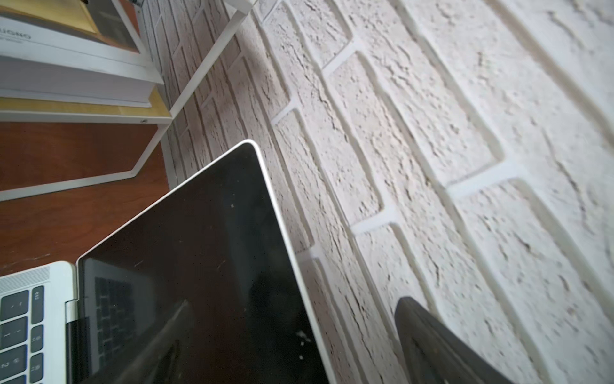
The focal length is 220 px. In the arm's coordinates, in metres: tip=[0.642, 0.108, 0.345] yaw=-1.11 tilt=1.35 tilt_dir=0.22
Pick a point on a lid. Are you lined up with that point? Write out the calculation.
Lid: pixel (199, 249)
Where the gripper would land if lowered straight down: (273, 319)
Gap right in the image ≈ -0.029 m
Gap up in the image ≈ 0.038 m
Image right, in the arm's axes = (cos(yaw), sin(yaw)) = (cos(-1.11), sin(-1.11)) = (0.445, -0.896)
Image up, in the arm's axes = (-sin(yaw), cos(yaw)) = (0.896, 0.445)
Move = gap right × image right + gap up × image up = -0.029 × (0.445, -0.896) + 0.038 × (0.896, 0.445) = (0.021, 0.043) m
Goal = tip + move = (0.642, 0.108) + (0.021, 0.043) = (0.663, 0.151) m
Length of the move = √(0.021² + 0.043²) = 0.048 m
Lined up (within 0.02 m)? 0.048 ≥ 0.02, so no
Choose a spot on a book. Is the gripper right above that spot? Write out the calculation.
Book: pixel (66, 76)
Where the gripper would land if lowered straight down: (273, 319)
Gap right in the image ≈ -0.163 m
Gap up in the image ≈ 0.165 m
Image right, in the arm's axes = (cos(yaw), sin(yaw)) = (cos(-1.11), sin(-1.11)) = (0.445, -0.896)
Image up, in the arm's axes = (-sin(yaw), cos(yaw)) = (0.896, 0.445)
Move = gap right × image right + gap up × image up = -0.163 × (0.445, -0.896) + 0.165 × (0.896, 0.445) = (0.075, 0.219) m
Goal = tip + move = (0.642, 0.108) + (0.075, 0.219) = (0.717, 0.327) m
Length of the move = √(0.075² + 0.219²) = 0.231 m
Lined up (within 0.02 m)? 0.231 ≥ 0.02, so no
